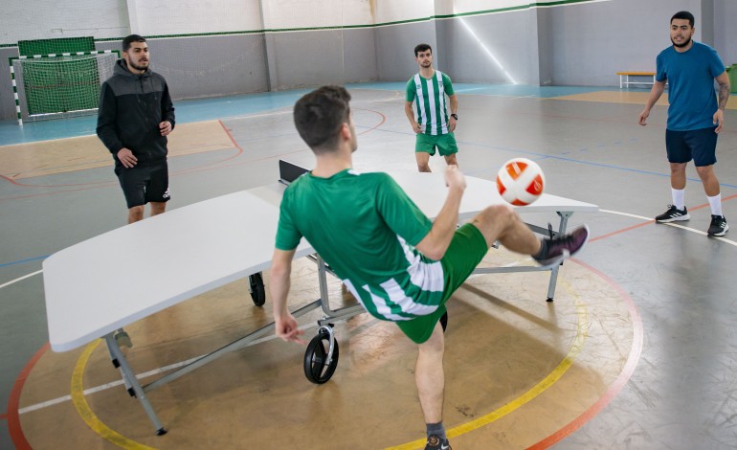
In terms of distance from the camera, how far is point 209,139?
14.8 metres

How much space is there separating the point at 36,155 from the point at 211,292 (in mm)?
10727

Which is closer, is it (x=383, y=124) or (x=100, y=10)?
(x=383, y=124)

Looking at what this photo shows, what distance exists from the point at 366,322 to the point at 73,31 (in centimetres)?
2246

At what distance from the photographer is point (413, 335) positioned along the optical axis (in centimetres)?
296

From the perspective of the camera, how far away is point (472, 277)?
5523 mm

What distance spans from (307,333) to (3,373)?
83.9 inches

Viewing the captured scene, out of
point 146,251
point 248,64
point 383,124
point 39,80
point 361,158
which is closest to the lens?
point 146,251

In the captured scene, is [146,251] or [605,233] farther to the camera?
[605,233]

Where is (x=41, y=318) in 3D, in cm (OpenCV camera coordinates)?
(-274, 78, 531)

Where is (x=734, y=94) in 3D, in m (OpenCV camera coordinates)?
(8.97, -3.20, 15.52)

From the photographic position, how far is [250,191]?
5.44m

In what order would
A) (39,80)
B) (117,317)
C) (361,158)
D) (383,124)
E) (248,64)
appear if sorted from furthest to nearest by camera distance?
(248,64), (39,80), (383,124), (361,158), (117,317)

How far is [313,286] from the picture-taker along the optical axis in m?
5.63

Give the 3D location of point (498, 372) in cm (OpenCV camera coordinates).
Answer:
(80, 91, 391)

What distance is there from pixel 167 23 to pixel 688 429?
1001 inches

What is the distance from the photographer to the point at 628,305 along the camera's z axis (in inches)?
183

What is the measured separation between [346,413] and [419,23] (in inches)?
969

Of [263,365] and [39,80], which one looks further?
[39,80]

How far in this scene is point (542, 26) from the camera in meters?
20.8

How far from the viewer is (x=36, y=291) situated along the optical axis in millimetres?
5910

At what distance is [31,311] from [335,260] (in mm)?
3893

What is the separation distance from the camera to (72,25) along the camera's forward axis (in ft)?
75.2
